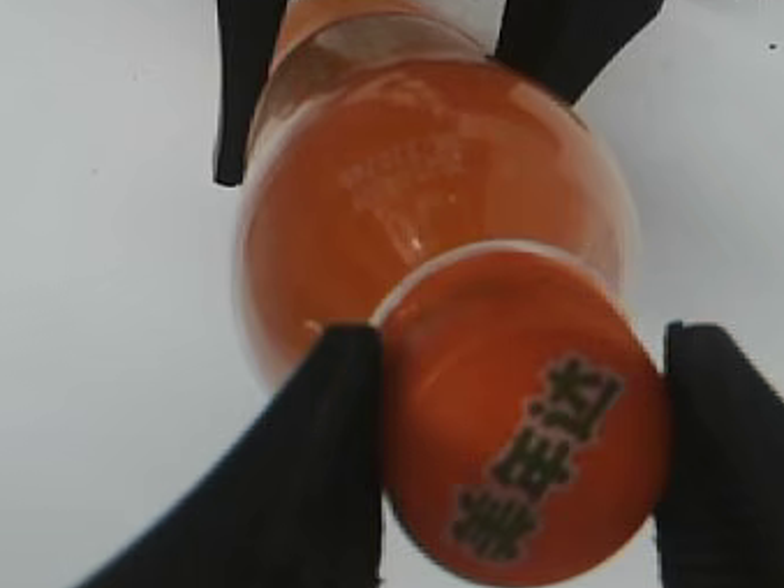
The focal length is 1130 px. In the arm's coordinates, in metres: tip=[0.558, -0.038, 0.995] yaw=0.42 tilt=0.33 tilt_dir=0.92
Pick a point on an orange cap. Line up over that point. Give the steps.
Orange cap: at (535, 468)
Where the gripper would land: (527, 421)
Offset right in the image: about -0.004 m
Offset up in the image: about 0.004 m
Image right, in the arm's axes = (cos(yaw), sin(yaw)) = (cos(0.42), sin(0.42)) = (0.913, 0.408)
Image up, in the arm's axes = (-sin(yaw), cos(yaw)) = (-0.408, 0.913)
Move = offset right * image right + offset up * image up = -0.004 * (0.913, 0.408) + 0.004 * (-0.408, 0.913) = (-0.005, 0.002) m
Target = tip + move = (0.558, -0.038) + (-0.005, 0.002) = (0.553, -0.036) m
Distance to move = sqrt((-0.005)^2 + 0.002^2) = 0.005 m
Already lined up (within 0.02 m)? 0.005 < 0.02, so yes
